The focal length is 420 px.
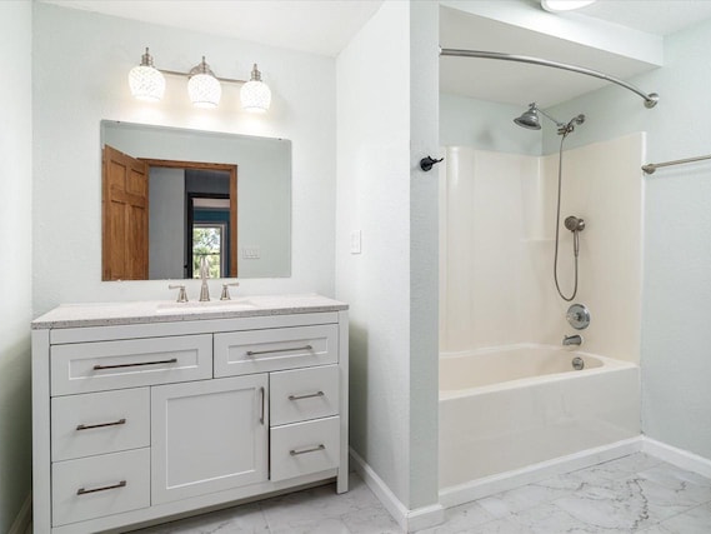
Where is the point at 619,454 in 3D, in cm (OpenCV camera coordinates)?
(144, 102, 229)

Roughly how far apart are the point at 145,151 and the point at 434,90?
1427 mm

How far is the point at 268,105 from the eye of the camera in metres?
2.19

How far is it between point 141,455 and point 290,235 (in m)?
1.25

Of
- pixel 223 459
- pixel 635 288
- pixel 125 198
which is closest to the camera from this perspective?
pixel 223 459

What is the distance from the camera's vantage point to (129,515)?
162cm

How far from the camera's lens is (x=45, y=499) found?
1.51 metres

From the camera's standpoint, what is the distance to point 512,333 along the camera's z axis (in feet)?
9.93

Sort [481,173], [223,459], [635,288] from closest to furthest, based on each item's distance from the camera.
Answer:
[223,459] → [635,288] → [481,173]

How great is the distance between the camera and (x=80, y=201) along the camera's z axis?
199 centimetres

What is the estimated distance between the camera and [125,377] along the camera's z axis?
63.4 inches

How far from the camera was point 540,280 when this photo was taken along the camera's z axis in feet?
10.1

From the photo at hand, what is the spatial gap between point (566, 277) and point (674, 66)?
136 cm

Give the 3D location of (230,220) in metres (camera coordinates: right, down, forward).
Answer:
(-0.67, -0.25, 2.25)

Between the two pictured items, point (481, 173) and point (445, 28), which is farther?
point (481, 173)

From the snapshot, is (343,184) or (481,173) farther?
(481,173)

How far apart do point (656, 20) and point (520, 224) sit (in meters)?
1.36

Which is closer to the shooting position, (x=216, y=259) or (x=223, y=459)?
(x=223, y=459)

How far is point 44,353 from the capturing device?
1.50m

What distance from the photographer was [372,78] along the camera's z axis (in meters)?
1.99

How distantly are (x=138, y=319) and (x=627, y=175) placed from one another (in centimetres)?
270

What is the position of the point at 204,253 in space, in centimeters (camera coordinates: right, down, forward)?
(-79, -7, 221)

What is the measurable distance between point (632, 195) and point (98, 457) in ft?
9.69
